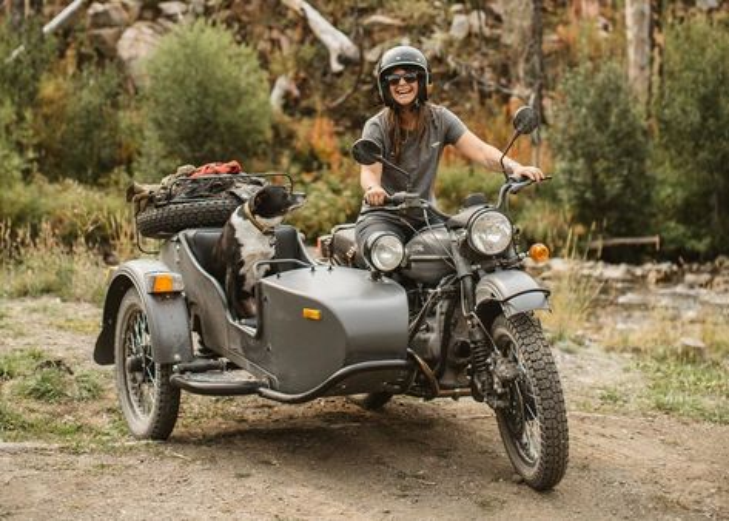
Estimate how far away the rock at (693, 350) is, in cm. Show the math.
Edges: (678, 349), (705, 349)
Actual span ≈ 20.9 cm
Span in pixels = 705 − 678 = 27 px
Focal length ≈ 1190 px
Depth = focal length × actual span / span in pixels = 1190 × 20.9 / 27 = 921.1 cm
